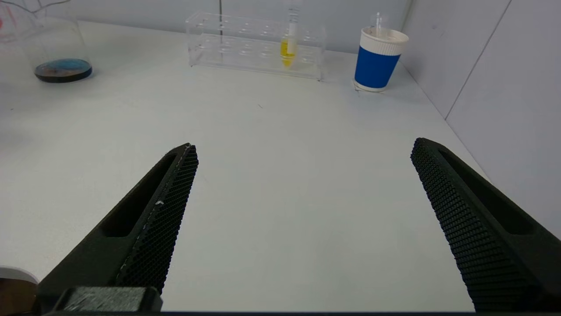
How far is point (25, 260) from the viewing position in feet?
0.69

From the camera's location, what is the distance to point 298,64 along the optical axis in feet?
1.80

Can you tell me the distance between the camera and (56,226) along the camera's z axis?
0.771ft

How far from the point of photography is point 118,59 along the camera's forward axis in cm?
49.6

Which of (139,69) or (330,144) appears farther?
(139,69)

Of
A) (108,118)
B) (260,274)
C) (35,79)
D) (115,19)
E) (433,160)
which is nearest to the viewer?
(433,160)

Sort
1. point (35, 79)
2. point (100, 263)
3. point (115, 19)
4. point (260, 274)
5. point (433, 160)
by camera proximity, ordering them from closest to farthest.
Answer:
point (100, 263)
point (433, 160)
point (260, 274)
point (35, 79)
point (115, 19)

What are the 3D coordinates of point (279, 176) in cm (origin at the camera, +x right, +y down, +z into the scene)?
(-0.4, 1.6, 31.1)

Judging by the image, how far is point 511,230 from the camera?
0.08 meters

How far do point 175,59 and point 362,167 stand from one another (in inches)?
15.47

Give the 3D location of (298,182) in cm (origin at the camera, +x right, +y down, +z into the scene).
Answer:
(1.7, 2.3, 30.6)

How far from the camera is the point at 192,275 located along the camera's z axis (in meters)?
0.22

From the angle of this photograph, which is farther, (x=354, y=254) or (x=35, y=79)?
(x=35, y=79)

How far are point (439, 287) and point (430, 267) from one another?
0.02 metres

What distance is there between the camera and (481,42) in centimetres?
38.4

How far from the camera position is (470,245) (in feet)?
0.27

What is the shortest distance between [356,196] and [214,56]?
1.294ft

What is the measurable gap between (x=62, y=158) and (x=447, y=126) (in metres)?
0.51

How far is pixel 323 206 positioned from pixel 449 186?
0.19 m

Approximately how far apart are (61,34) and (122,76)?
0.291 feet

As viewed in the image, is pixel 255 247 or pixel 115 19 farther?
pixel 115 19

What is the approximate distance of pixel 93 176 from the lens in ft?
0.93

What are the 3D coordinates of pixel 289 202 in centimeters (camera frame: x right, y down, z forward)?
(0.7, 4.0, 28.4)
